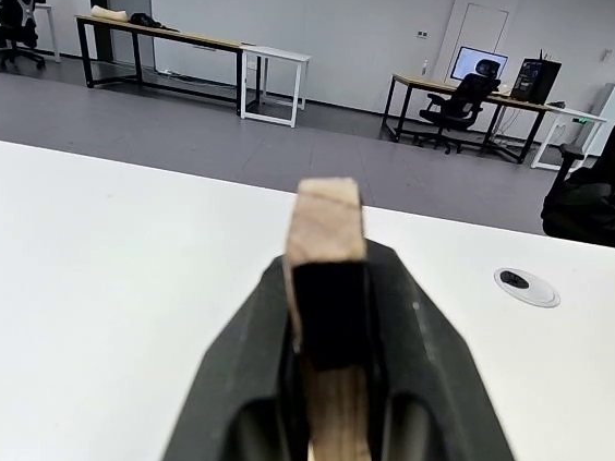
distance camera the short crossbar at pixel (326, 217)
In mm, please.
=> 67
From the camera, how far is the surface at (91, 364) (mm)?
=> 200
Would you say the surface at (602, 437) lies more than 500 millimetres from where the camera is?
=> No
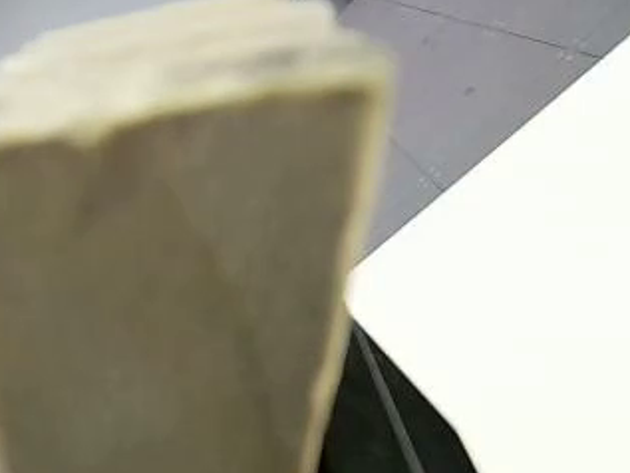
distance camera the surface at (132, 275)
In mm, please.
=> 48
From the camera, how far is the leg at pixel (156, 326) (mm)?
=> 50
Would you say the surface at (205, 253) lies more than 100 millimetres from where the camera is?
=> No
